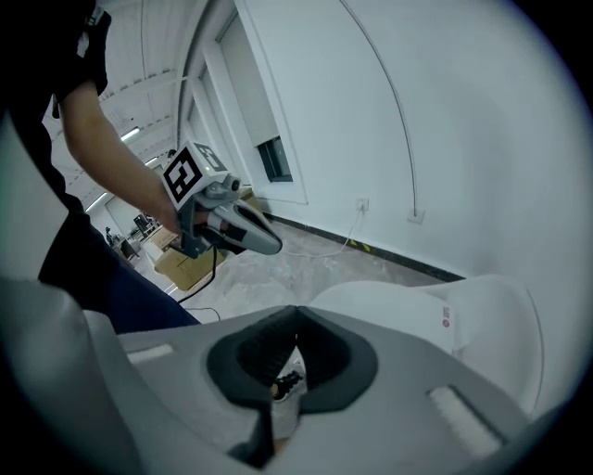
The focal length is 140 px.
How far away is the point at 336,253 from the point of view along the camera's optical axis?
45.73 inches

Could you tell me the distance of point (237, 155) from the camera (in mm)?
2014

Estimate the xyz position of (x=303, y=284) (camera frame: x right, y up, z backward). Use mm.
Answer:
(42, -352, -1015)

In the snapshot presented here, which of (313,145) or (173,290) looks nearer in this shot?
(313,145)

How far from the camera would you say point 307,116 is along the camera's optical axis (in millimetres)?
763

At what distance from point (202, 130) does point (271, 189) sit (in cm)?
257.4

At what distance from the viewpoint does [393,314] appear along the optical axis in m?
0.32

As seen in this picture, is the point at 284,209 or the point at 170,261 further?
the point at 284,209

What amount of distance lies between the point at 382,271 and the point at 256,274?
103.9 centimetres

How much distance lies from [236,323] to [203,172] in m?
0.16

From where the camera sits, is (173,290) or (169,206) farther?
(173,290)

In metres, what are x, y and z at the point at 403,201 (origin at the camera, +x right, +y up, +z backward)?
(0.609, 0.204, -0.683)

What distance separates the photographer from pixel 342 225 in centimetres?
114.2

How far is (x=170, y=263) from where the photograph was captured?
3.433 ft

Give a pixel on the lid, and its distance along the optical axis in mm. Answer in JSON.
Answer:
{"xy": [390, 298], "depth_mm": 362}

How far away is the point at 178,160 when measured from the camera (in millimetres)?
129

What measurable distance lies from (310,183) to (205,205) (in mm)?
1075

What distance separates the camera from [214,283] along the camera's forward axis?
125.3 centimetres
